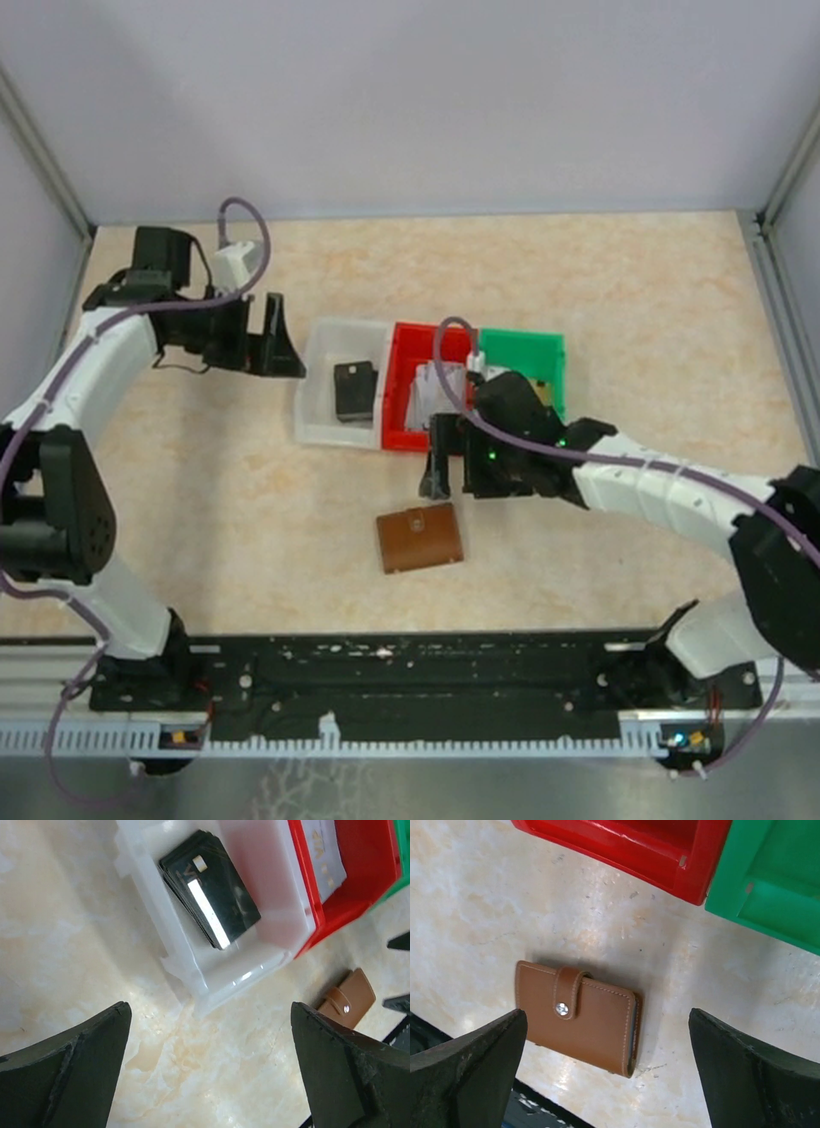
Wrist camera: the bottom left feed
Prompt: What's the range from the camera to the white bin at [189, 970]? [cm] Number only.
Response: 19.6

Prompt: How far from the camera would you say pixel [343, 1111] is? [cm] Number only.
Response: 8.9

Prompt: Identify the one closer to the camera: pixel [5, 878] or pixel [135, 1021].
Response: pixel [5, 878]

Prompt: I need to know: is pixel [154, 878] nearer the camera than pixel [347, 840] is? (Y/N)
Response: Y

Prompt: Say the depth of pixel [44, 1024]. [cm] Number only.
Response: 23.5

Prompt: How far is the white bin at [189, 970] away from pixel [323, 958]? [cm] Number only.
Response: 22.5

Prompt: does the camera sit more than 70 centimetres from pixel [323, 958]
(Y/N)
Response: N

